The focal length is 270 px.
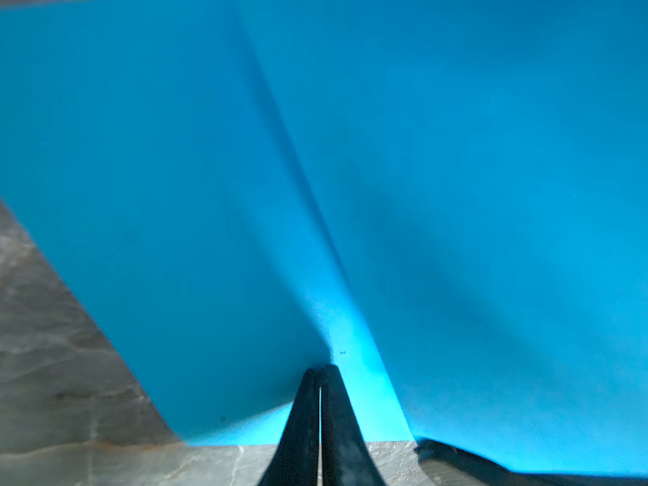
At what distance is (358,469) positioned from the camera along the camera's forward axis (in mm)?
59

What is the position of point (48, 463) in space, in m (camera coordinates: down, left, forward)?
(0.050, 0.067, 0.067)

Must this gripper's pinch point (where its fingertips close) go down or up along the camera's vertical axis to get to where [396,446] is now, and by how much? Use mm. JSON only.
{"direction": "down", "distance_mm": 51}

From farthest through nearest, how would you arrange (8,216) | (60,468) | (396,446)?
(396,446) > (60,468) > (8,216)

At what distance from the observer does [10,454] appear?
0.06m

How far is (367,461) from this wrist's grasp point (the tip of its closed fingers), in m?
0.04

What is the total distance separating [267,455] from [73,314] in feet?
0.26

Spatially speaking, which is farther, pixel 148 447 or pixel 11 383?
pixel 148 447

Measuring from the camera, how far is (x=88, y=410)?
67 mm

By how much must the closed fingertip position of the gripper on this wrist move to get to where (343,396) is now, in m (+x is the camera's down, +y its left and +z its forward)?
(-0.005, -0.008, -0.014)

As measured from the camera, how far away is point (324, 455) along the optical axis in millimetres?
73

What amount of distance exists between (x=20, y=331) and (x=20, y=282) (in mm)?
10

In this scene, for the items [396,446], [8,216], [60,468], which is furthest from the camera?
[396,446]

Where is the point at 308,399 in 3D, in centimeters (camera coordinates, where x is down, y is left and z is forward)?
(4.2, 0.5, 8.1)

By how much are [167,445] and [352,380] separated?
0.199 feet

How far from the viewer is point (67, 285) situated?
0.181 ft

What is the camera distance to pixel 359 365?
0.336 feet

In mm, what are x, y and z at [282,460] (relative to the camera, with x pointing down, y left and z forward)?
(45, 9, 62)

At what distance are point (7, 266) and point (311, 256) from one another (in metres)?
0.06

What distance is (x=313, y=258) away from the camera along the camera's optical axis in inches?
3.05

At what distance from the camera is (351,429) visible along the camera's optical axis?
70 millimetres

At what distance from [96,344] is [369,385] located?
89mm

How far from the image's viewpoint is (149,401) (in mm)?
73

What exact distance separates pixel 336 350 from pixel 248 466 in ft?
0.17

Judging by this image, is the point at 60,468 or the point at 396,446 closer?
the point at 60,468

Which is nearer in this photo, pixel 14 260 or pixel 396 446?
pixel 14 260
